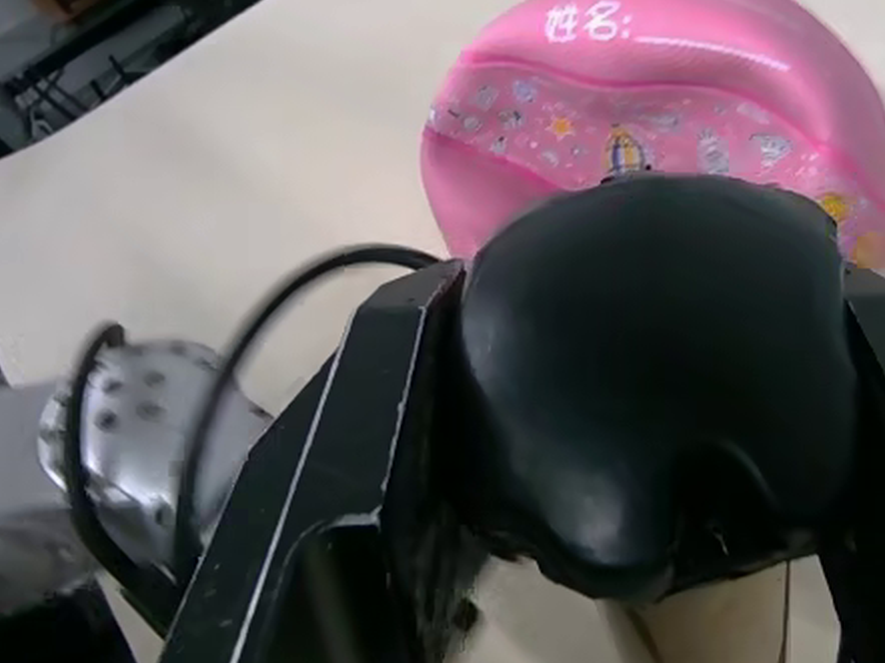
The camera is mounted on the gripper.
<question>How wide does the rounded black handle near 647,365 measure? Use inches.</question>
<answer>1.3 inches wide.</answer>
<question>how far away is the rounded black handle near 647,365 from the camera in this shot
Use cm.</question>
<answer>6.3 centimeters from the camera.</answer>
